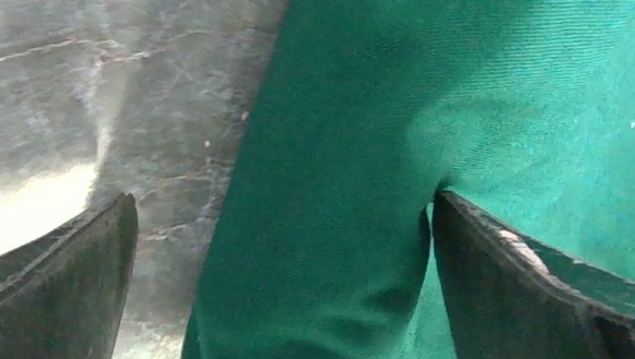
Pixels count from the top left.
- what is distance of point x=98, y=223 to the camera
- 11.8 cm.
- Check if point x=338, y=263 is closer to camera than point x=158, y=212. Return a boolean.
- True
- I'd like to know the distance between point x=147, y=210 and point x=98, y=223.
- 5.5 cm.
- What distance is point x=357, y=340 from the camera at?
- 15.4 cm.
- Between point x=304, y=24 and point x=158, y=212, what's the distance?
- 7.6 cm.
